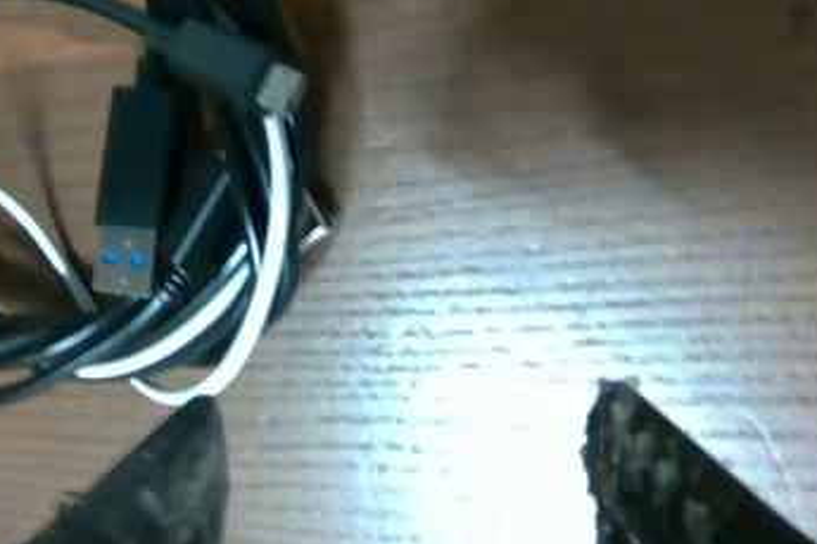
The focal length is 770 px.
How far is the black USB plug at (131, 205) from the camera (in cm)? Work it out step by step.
Physical size ≈ 4.4 cm
Edge pixels: (120, 292), (150, 64)
Size in the image = √((150 − 120)² + (292 − 64)²) = 230 px
Depth = focal length × physical size ÷ size in the image = 770 × 4.4 ÷ 230 = 14.7 cm
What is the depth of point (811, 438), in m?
0.13
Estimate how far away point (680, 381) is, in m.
0.14
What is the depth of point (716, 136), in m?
0.13
